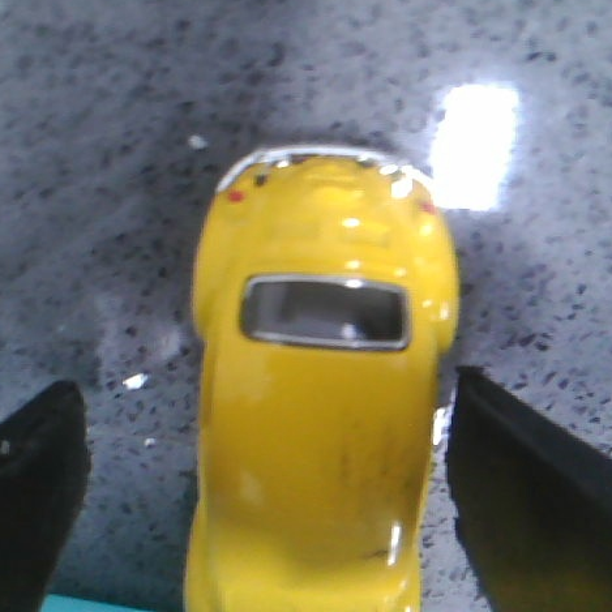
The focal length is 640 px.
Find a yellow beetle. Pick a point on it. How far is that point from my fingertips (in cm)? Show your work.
Where the fingertips would meet: at (259, 455), depth ≈ 11.6 cm
Yellow beetle: at (326, 289), depth ≈ 9.4 cm
Ahead = object depth - fingertip depth = 9.4 - 11.6 = -2.2 cm
Right of the fingertips ≈ 1.0 cm
Down from the fingertips ≈ -3.1 cm
Total distance = √(ahead² + right² + down²) = √((-2.2)² + 1.0² + (-3.1)²) = 3.9 cm
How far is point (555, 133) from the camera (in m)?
0.111
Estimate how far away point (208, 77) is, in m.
0.113
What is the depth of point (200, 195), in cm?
12.0
